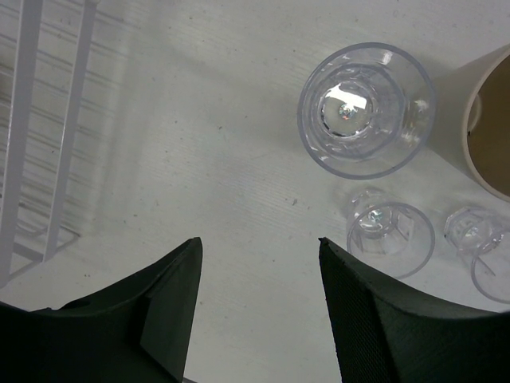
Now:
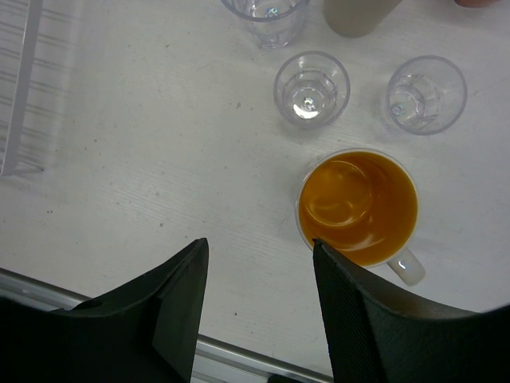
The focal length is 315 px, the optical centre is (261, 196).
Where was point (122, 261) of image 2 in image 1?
hidden
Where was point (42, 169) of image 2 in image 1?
[79, 235]
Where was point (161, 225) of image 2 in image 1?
[201, 303]
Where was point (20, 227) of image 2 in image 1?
[57, 284]
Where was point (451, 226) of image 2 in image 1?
hidden
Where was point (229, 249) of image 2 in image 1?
[269, 333]
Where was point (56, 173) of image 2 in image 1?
[93, 241]
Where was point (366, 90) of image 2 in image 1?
[439, 205]
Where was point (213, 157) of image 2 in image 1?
[261, 249]
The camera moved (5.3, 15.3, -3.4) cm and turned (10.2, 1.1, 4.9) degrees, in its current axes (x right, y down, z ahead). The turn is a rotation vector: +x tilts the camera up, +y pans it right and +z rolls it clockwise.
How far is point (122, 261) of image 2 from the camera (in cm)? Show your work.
Match in image 1: hidden, so can't triangulate
Depth by eye ≈ 36.6 cm
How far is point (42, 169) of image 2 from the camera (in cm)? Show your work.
Match in image 1: (79, 235)
Lens distortion: small
With the camera's turn undone = (79, 235) rotated by (-10.2, -1.1, -4.9) degrees = (69, 312)
Disparity in y = 312 − 169 = 143 px
Pixels from centre = 312 − 196 = 116 px
Depth = (focal length × move down − pixels from centre × move ahead) / disparity = (315 × 15.3 − 116 × (-3.4)) / 143 = (4819.5 − (-394.4)) / 143 = 5213.9 / 143 = 36.5 cm
